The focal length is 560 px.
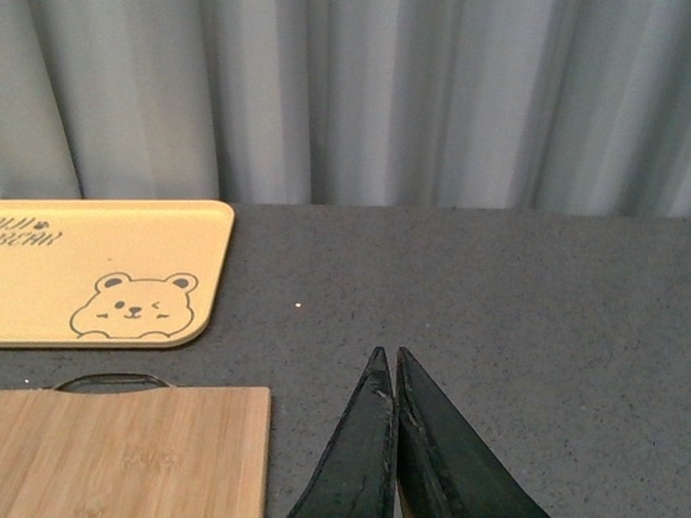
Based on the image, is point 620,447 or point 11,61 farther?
point 11,61

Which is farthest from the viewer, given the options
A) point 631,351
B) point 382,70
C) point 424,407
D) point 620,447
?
point 382,70

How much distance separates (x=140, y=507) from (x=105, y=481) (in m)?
0.03

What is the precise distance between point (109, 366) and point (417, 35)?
1.416 ft

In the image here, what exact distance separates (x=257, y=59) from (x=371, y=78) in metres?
0.12

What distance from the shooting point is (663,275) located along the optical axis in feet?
1.84

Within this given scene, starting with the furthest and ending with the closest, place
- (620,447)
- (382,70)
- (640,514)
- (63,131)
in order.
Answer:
(63,131) → (382,70) → (620,447) → (640,514)

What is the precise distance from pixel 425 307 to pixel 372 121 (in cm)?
22.6

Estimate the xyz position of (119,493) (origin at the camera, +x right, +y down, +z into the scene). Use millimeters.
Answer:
(-138, 143, 337)

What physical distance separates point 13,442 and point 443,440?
0.39 metres

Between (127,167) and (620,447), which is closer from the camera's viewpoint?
(620,447)

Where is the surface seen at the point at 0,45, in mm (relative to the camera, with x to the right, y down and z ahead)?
(-341, -211, 527)

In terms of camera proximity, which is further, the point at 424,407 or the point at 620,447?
the point at 620,447

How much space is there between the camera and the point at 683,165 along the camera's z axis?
0.64 metres

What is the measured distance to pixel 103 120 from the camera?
598 millimetres

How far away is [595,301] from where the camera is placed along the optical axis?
52.4 cm

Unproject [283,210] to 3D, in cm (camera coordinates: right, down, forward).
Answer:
(-7.3, -5.7, 65.0)

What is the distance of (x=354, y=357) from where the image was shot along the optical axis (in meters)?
0.46

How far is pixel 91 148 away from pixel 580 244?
56.0 centimetres

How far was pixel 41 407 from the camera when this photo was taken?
15.27 inches

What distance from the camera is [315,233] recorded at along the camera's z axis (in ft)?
2.00

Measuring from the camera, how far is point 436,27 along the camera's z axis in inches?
22.86

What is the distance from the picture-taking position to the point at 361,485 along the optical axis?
68 mm
